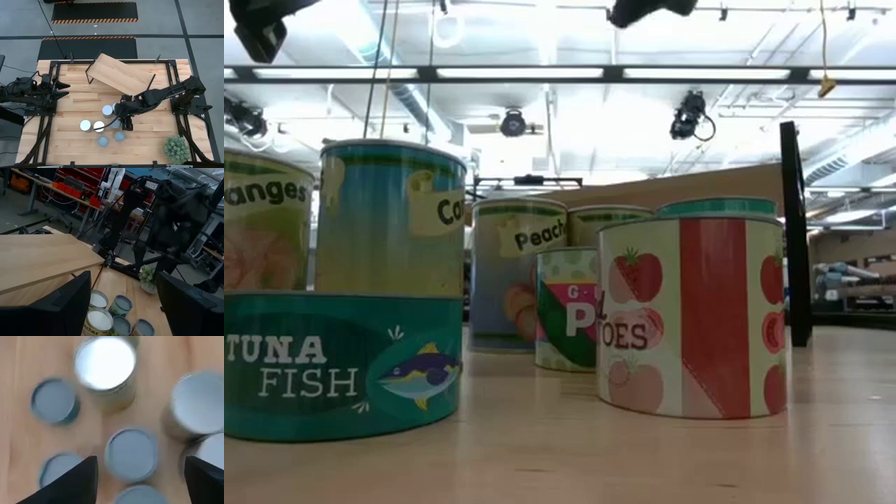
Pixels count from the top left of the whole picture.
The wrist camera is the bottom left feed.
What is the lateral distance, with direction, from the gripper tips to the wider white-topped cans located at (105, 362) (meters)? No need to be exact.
0.03m left.
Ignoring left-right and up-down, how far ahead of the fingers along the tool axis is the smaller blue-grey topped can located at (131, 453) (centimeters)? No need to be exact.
The smaller blue-grey topped can located at (131, 453) is 14cm ahead.
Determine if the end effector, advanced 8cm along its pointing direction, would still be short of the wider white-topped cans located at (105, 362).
yep
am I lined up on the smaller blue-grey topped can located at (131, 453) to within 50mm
nope
